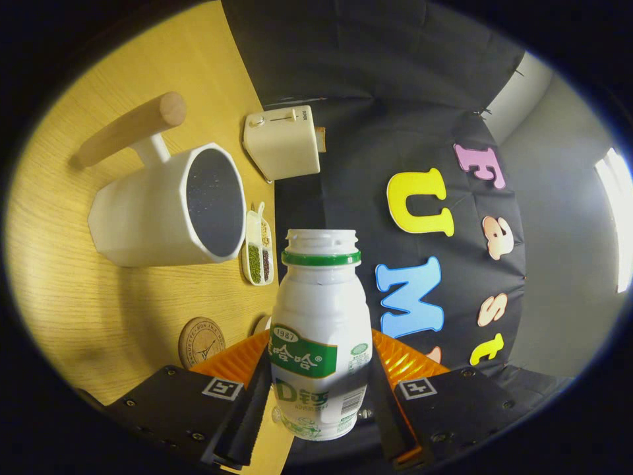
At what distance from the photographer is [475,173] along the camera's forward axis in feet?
2.358

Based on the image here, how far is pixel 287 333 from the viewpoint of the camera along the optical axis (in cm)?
9.2

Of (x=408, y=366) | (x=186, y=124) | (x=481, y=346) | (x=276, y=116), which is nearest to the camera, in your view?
(x=408, y=366)

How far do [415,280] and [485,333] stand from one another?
501mm

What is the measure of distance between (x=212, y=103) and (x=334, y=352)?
0.410m

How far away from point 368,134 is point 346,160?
0.565ft

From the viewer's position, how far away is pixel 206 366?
8.1 centimetres

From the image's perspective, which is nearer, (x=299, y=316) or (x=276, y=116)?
(x=299, y=316)

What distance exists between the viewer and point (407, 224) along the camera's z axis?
0.713 metres

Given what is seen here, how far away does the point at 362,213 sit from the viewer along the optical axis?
0.727m

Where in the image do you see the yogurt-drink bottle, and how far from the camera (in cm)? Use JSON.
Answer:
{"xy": [320, 343], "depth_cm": 8.6}

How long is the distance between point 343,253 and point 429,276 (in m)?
0.720

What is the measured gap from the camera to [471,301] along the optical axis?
0.660m

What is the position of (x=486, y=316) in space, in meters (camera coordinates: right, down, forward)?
(0.719, 0.374, 0.646)

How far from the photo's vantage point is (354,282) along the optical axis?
0.103 meters

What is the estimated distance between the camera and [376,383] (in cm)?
8.4

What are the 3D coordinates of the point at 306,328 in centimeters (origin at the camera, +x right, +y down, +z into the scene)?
(-0.5, 4.7, 8.9)

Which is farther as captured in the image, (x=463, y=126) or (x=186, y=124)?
(x=463, y=126)
